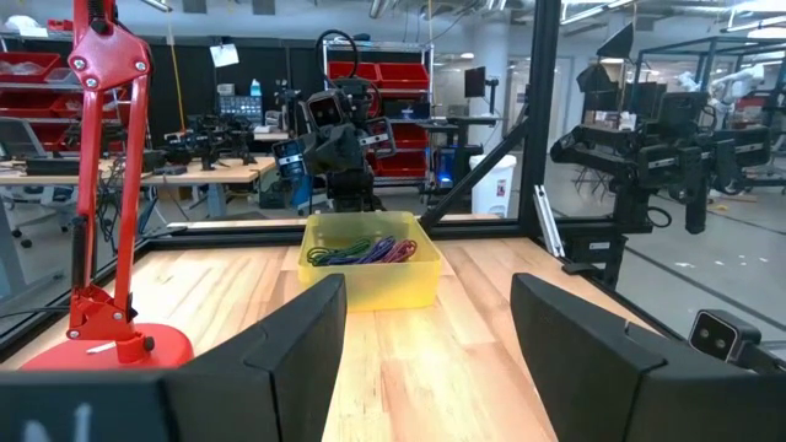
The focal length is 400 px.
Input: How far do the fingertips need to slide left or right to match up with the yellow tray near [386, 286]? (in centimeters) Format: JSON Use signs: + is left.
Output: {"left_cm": 2.4}
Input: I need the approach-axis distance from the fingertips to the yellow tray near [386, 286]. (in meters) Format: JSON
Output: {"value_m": 0.355}
